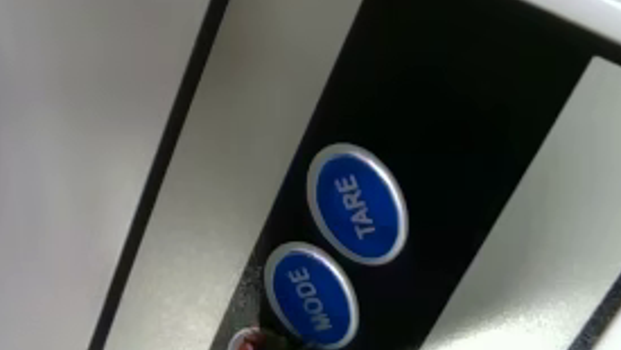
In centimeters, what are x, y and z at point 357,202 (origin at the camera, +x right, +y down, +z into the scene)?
(0.5, 0.3, 8.6)

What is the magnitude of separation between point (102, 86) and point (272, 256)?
29 millimetres

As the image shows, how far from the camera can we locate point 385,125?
0.268ft

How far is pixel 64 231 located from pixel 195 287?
1.9 centimetres

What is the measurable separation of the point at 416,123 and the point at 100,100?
0.126 feet

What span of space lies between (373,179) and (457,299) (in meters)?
0.018

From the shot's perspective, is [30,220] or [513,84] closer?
[513,84]

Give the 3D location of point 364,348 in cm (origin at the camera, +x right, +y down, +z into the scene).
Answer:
(0.7, 2.2, 9.3)

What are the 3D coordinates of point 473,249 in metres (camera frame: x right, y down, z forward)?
(0.019, 0.008, 0.085)

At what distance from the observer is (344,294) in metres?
0.091

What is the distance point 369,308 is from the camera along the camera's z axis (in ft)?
0.298

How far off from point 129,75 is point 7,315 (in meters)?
0.041

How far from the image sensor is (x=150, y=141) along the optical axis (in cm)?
9.0

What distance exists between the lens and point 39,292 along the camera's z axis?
102 mm

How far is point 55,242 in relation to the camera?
0.322 ft

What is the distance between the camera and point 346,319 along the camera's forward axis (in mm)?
92

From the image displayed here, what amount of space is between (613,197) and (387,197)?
0.080ft

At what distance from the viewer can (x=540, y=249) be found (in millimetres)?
83

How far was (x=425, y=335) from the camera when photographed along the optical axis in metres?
0.091
